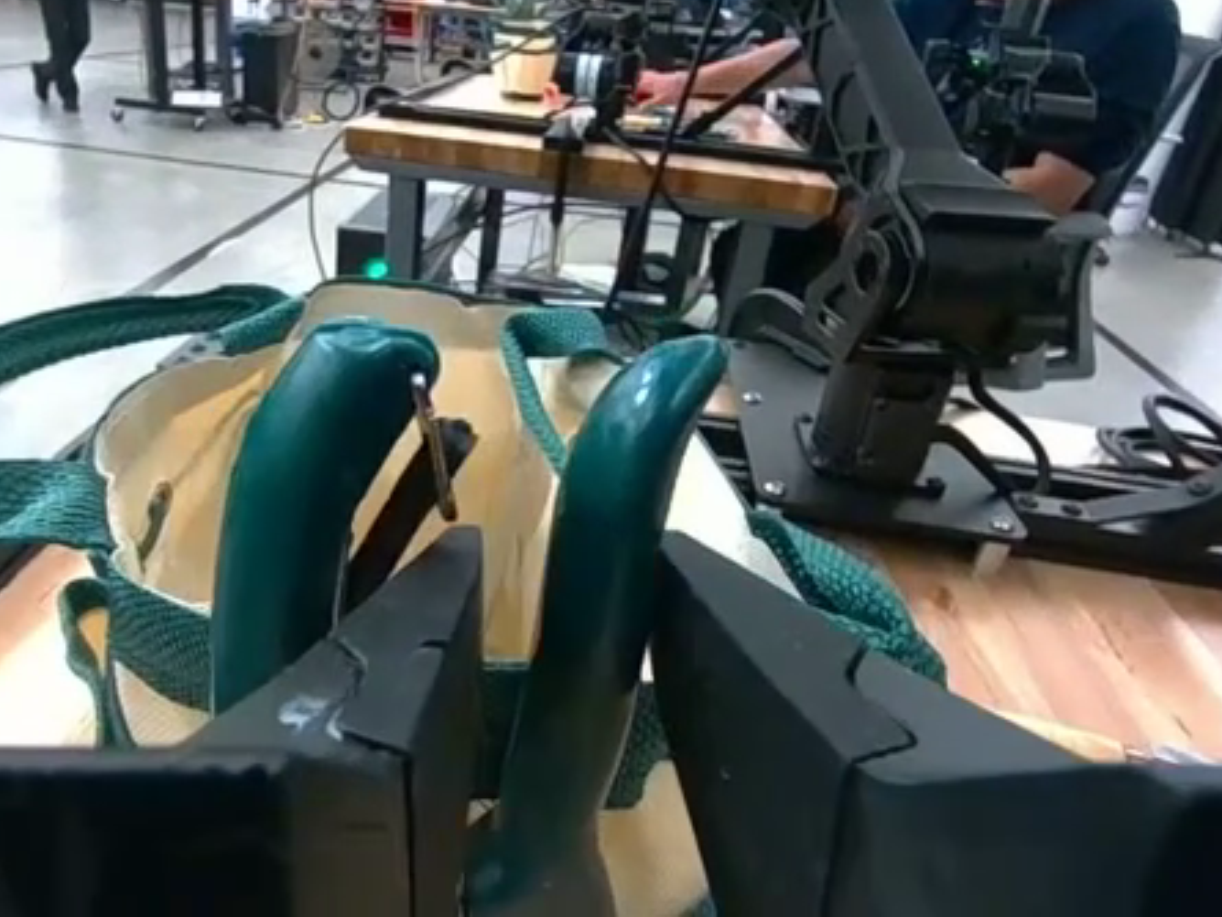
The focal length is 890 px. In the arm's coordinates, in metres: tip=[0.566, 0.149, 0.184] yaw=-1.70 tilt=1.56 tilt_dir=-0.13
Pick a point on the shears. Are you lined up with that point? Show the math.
Shears: pixel (567, 671)
Going straight down, the gripper lands at: (565, 585)
Offset right in the picture ~ -0.001 m
Offset up in the picture ~ -0.015 m
Picture right, in the arm's axes = (cos(yaw), sin(yaw)) = (cos(-1.70), sin(-1.70)) = (-0.129, -0.992)
Picture up, in the arm's axes = (-sin(yaw), cos(yaw)) = (0.992, -0.129)
Move = offset right * picture right + offset up * picture up = -0.001 * (-0.129, -0.992) + (-0.015) * (0.992, -0.129) = (-0.015, 0.003) m
Target = tip + move = (0.566, 0.149) + (-0.015, 0.003) = (0.551, 0.152) m
Distance to move = sqrt((-0.015)**2 + 0.003**2) = 0.015 m
Lined up (within 0.02 m)? 0.015 < 0.02, so yes
